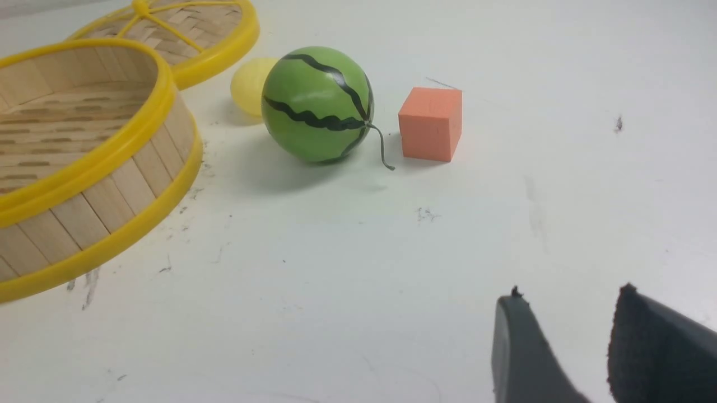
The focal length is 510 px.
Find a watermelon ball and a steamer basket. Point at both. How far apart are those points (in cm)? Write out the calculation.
Watermelon ball: at (317, 95), depth ≈ 31.7 cm
Steamer basket: at (80, 202), depth ≈ 29.6 cm
Difference in the image plane ≈ 15.0 cm
Depth difference = 31.7 - 29.6 = 2.1 cm
Total distance = √(difference in the image plane² + depth difference²) = √(15.0² + 2.1²) = 15.1 cm
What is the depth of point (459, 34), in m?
0.48
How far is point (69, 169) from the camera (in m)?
0.29
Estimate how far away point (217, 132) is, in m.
0.42
